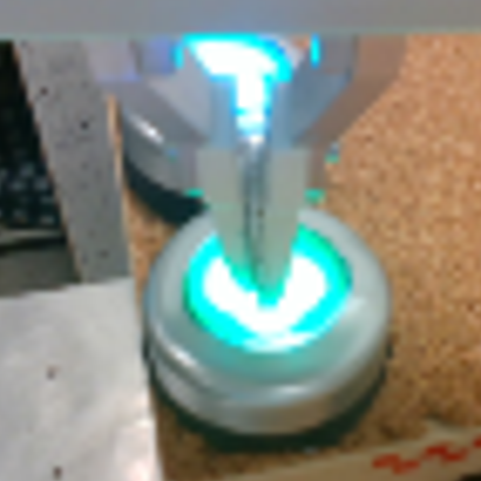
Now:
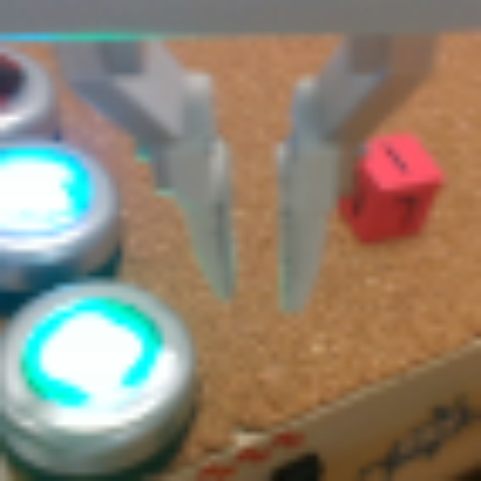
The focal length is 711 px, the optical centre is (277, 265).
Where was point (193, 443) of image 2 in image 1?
[372, 421]
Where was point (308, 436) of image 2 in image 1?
out of view
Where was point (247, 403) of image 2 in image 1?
[447, 385]
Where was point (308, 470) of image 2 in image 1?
out of view
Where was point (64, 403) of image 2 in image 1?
[225, 340]
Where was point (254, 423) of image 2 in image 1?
[452, 414]
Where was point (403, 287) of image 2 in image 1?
out of view
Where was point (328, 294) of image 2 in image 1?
out of view
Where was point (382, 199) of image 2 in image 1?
out of view
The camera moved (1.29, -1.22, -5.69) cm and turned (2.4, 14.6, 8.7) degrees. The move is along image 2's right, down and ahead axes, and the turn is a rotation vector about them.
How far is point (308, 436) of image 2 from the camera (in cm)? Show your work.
Same point in image 1: out of view, so can't triangulate
Depth by eye: about 29.9 cm
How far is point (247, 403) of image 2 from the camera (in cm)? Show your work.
Same point in image 1: (447, 385)
Lens distortion: small
With the camera's turn undone = (447, 385) rotated by (-2.4, -14.6, -8.7) degrees = (282, 399)
Parallax in x = 282 - 247 = 35 px
Pixels from centre = 282 - 277 = 5 px
Depth = (focal length * move right - pixels from centre * move ahead) / parallax = (711 * 1.29 - 5 * (-5.69)) / 35 = (917.19 - (-28.45)) / 35 = 945.64 / 35 = 27.0 cm
